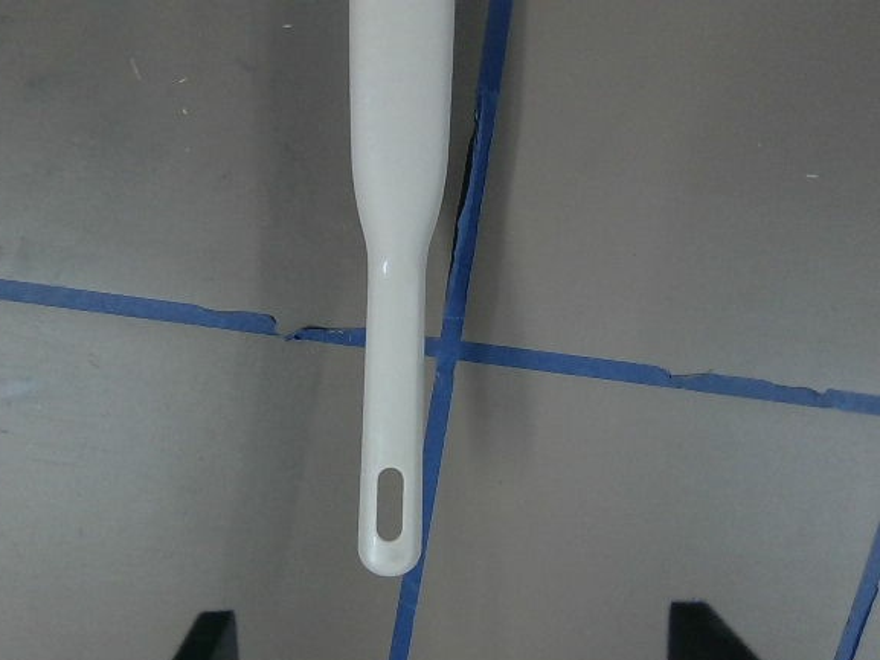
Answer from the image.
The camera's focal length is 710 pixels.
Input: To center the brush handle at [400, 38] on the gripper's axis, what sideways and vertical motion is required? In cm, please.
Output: Left: 1.1 centimeters, up: 16.7 centimeters
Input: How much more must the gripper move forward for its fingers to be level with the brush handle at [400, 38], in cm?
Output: Approximately 11.6 centimeters
